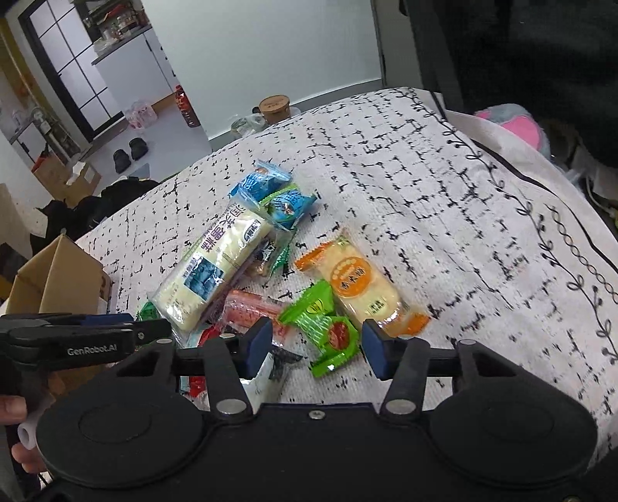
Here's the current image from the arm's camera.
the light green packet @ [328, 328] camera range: 190 millimeters
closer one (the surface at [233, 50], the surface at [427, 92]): the surface at [427, 92]
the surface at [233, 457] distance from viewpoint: 41 millimeters
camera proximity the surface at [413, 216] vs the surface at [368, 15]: the surface at [413, 216]
